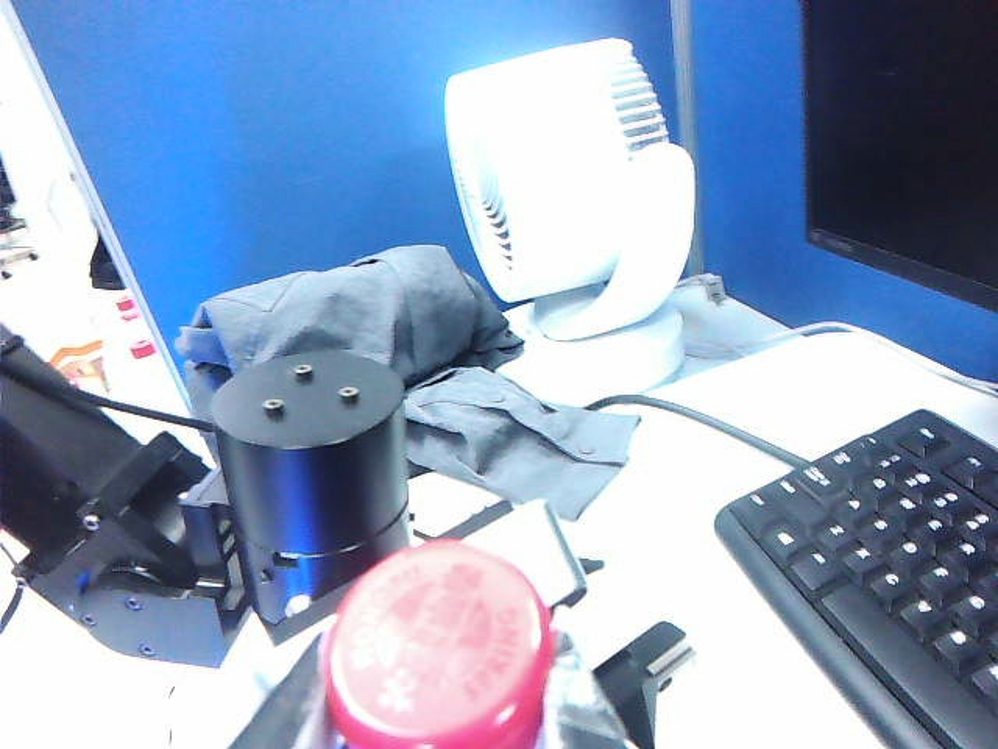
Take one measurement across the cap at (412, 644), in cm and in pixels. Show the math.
Real size ≈ 2.7 cm
Endpoints: (326, 644), (552, 644)
Apparent size = 552 - 326 = 226 px
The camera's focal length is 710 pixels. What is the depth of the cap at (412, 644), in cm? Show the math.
Depth = focal length * real size / apparent size = 710 * 2.7 / 226 = 8.5 cm
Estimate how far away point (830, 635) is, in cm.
31.4
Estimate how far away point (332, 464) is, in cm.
21.3
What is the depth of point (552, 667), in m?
0.089
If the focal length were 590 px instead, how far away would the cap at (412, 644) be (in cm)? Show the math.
Depth = focal length * real size / apparent size = 590 * 2.7 / 226 = 7.0 cm
